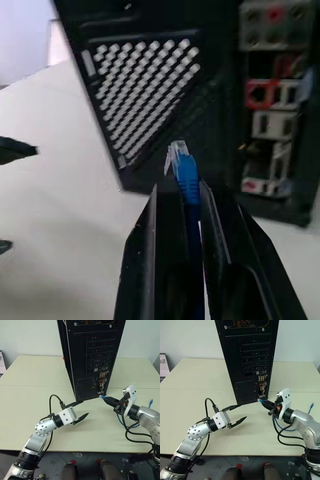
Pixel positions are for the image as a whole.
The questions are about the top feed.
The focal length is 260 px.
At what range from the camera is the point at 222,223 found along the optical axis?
66 millimetres

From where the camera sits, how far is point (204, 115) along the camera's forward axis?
0.631ft

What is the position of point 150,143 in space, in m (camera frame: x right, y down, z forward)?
(-0.008, -0.015, 0.232)

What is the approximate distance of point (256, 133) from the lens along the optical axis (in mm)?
186

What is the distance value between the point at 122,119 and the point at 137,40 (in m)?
0.07

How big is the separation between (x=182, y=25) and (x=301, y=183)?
0.14 meters

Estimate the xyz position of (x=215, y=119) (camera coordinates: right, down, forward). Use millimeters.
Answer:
(40, -29, 191)

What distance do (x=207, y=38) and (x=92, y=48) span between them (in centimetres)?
8.6

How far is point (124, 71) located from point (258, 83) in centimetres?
9.5

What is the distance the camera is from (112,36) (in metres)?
0.18

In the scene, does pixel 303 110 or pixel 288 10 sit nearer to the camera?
pixel 288 10

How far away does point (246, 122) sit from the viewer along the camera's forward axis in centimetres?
18.4

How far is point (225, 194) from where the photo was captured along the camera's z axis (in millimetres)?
74

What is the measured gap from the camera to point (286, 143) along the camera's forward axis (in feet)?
0.60

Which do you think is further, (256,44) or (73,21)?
(73,21)

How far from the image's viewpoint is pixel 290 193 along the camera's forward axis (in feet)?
0.68
